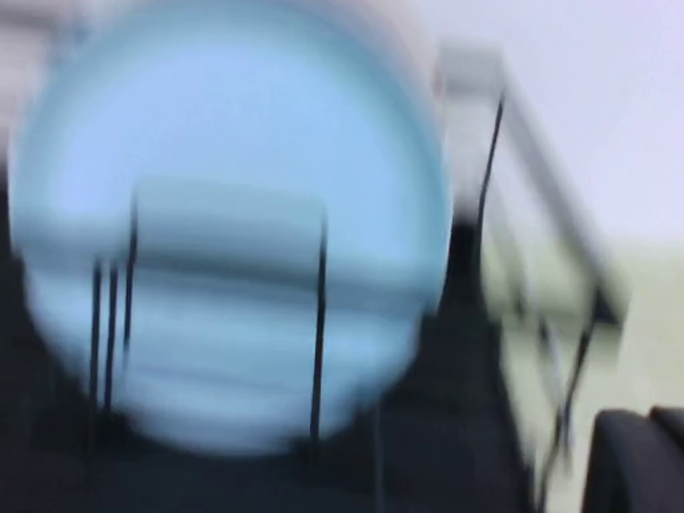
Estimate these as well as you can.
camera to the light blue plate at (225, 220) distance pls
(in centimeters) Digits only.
34

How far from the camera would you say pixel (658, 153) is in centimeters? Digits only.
54

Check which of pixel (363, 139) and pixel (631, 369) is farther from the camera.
pixel (631, 369)

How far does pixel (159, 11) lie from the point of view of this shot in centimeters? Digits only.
30

